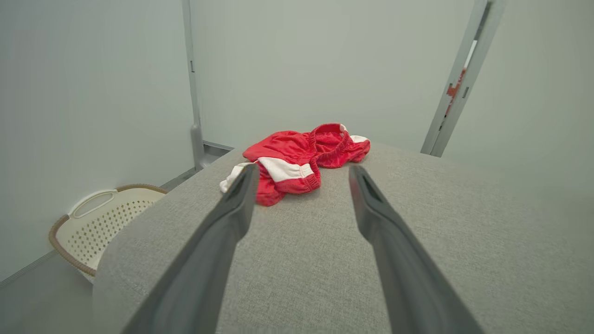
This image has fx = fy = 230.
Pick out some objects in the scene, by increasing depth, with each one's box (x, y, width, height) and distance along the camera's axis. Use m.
1. red and white clothing: [220, 123, 150, 83]; 0.332 m
2. white plastic laundry basket: [49, 184, 118, 99]; 0.530 m

